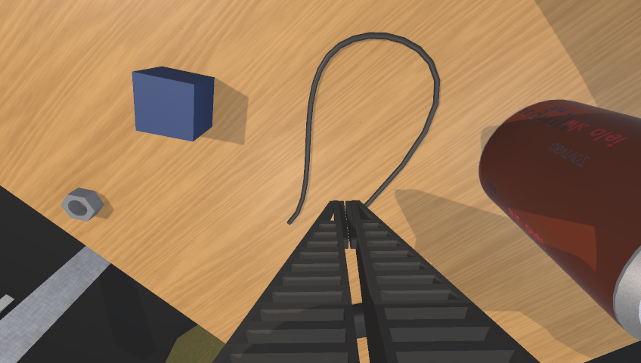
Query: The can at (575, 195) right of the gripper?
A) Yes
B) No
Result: A) Yes
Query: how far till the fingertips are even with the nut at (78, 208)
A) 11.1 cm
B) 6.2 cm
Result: B) 6.2 cm
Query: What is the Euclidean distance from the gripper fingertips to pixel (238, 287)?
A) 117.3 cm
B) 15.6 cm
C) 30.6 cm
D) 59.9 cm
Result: B) 15.6 cm
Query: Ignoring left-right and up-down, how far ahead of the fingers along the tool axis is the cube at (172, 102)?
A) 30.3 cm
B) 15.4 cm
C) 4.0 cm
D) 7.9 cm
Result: C) 4.0 cm
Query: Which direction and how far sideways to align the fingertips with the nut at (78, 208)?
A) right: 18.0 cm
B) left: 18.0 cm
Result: B) left: 18.0 cm
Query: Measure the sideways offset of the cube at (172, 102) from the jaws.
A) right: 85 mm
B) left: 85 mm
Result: B) left: 85 mm
